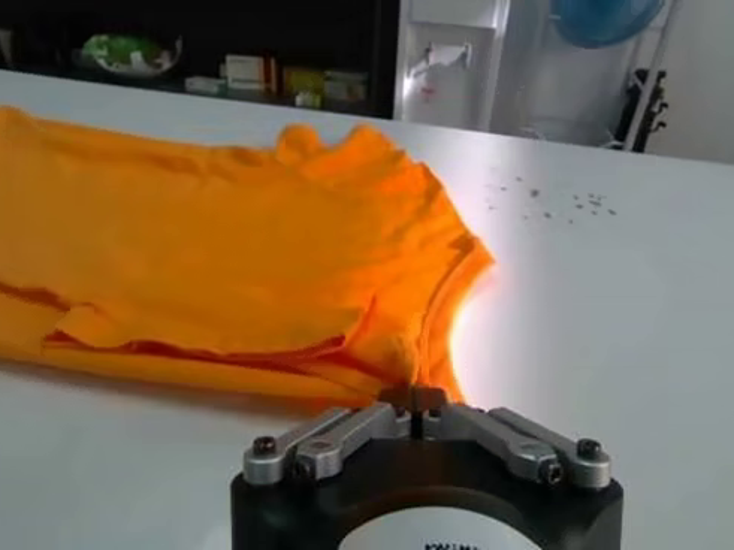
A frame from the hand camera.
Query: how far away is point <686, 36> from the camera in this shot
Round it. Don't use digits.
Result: One hundred fifty-two centimetres
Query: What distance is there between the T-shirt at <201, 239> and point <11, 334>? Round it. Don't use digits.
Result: Twelve centimetres
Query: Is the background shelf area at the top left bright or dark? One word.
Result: Dark
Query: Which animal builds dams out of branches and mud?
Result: The beaver
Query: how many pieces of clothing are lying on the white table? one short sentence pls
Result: There is one piece of clothing on the table.
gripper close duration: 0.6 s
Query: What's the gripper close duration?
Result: 0.6 s
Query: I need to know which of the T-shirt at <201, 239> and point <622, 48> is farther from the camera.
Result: Point <622, 48>
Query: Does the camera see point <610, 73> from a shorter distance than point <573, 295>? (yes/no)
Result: No
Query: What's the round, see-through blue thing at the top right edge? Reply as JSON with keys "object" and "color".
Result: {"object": "rounded plastic item, only partly visible", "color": "blue"}
